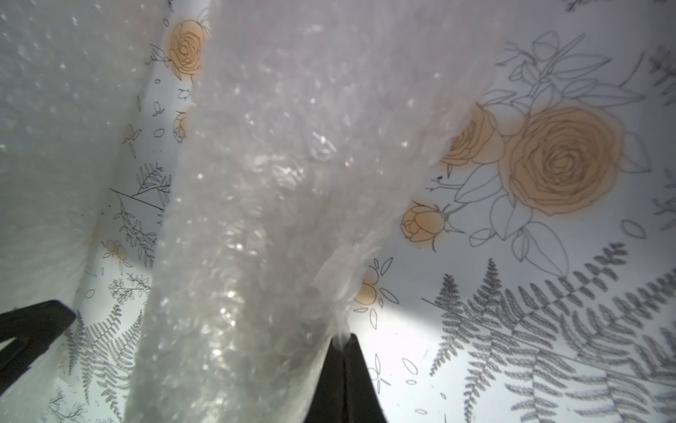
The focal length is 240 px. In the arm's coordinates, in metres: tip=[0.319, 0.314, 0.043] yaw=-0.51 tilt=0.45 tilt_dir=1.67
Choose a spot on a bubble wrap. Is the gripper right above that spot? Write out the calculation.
Bubble wrap: at (74, 46)
Going straight down, the gripper lands at: (357, 312)
Offset right in the image ≈ -0.119 m
Offset up in the image ≈ 0.116 m
Image right, in the arm's axes = (cos(yaw), sin(yaw)) = (cos(-0.51), sin(-0.51)) = (0.873, -0.488)
Image up, in the arm's axes = (-sin(yaw), cos(yaw)) = (0.488, 0.873)
Move = offset right × image right + offset up × image up = -0.119 × (0.873, -0.488) + 0.116 × (0.488, 0.873) = (-0.047, 0.159) m
New position = tip + move = (0.319, 0.314) + (-0.047, 0.159) = (0.272, 0.473) m
Length of the move = √((-0.047)² + 0.159²) = 0.166 m
Lined up (within 0.02 m)? 0.166 ≥ 0.02, so no
